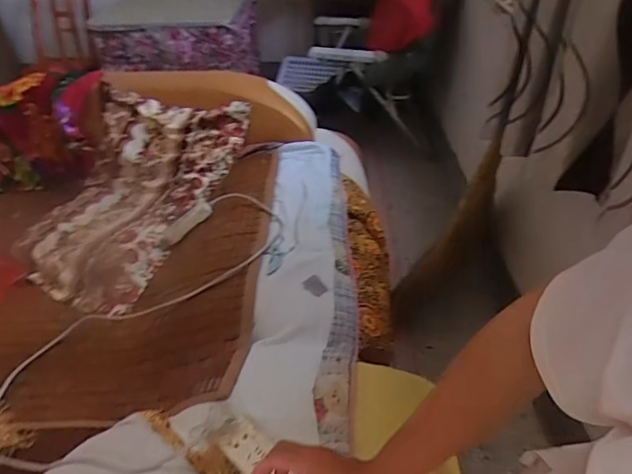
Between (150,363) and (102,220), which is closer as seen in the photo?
(150,363)

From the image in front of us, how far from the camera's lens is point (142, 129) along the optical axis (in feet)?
4.265

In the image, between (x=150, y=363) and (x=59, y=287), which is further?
(x=59, y=287)

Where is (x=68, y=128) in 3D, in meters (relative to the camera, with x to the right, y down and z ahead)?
(-0.711, -0.312, 1.319)

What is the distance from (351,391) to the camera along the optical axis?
750mm

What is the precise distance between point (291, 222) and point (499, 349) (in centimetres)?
71.5

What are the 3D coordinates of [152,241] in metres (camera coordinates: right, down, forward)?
(-0.394, 0.011, 1.110)

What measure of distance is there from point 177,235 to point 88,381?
1.266 ft

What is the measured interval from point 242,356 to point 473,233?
854mm

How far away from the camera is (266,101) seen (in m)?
1.334

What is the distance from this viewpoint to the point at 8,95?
55.32 inches

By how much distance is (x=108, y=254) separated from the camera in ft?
3.486

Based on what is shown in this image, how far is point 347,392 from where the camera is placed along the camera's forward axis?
74.7cm

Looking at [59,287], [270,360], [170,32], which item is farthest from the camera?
[170,32]

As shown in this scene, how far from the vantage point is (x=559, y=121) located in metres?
0.911

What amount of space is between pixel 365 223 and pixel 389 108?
110.8cm

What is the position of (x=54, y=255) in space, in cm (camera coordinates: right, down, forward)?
(-62.9, 4.5, 110.7)

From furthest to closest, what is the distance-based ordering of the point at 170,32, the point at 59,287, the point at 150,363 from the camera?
the point at 170,32
the point at 59,287
the point at 150,363

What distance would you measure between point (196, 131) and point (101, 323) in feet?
1.911

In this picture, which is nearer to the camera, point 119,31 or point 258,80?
point 258,80

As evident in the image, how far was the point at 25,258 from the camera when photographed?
114.1 centimetres

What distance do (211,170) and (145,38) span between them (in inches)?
47.90

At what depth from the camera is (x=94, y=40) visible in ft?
7.299
